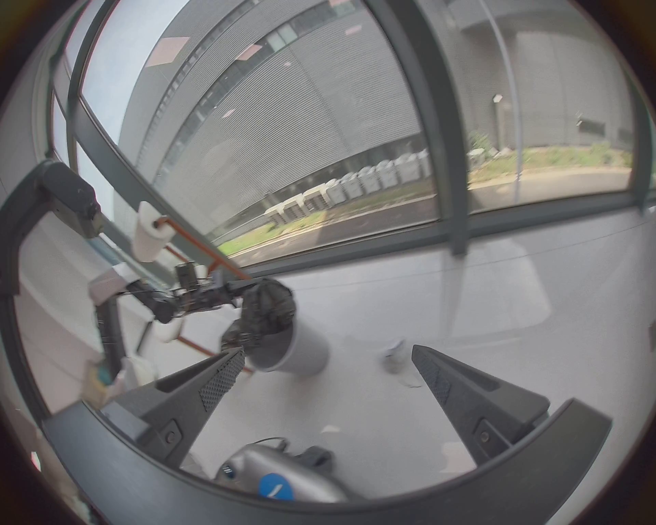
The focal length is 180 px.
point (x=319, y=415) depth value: 50.3 centimetres.
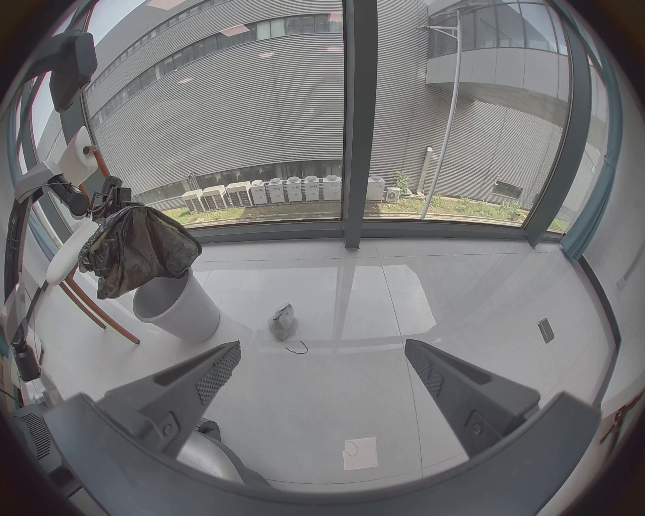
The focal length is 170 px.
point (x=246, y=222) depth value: 88.6 centimetres.
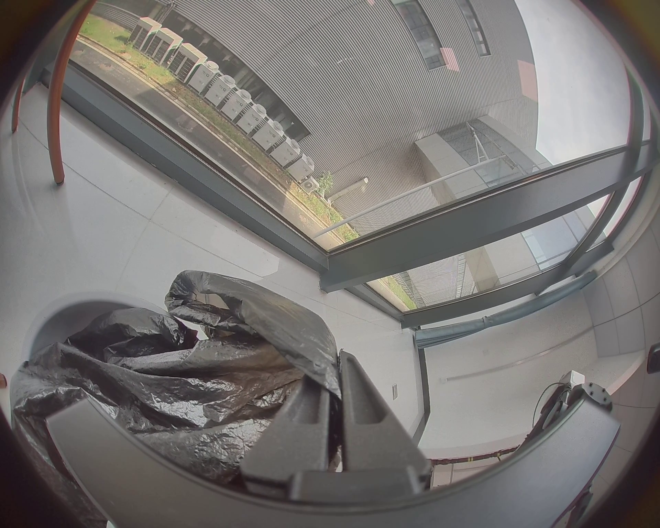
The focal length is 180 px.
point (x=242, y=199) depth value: 48.4 centimetres.
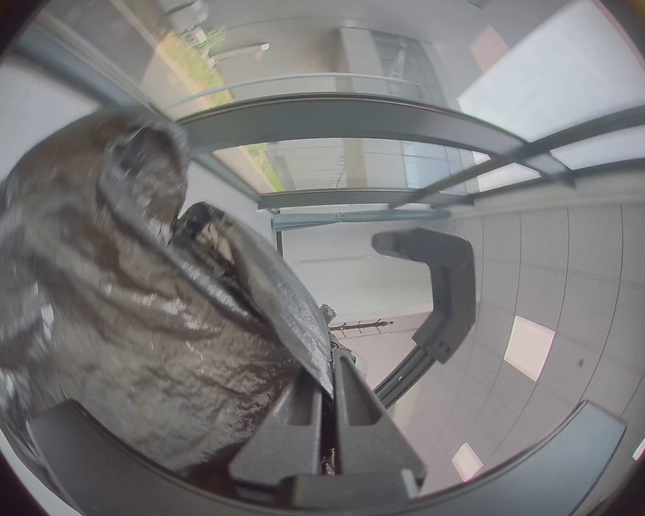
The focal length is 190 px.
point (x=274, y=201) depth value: 201.7 centimetres.
